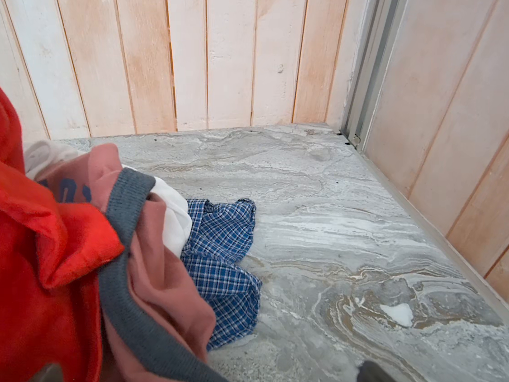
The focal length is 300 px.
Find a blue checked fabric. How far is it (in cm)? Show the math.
Pixel: (221, 236)
Edge pixels: (215, 204), (226, 343)
Apparent size = √((226 − 215)² + (343 − 204)²) = 139 px
True size ≈ 11.0 cm
Distance from the camera = focal length × true size / apparent size = 300 × 11.0 / 139 = 23.7 cm
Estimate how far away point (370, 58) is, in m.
0.428
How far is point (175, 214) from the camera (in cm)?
21.2
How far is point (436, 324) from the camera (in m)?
0.213
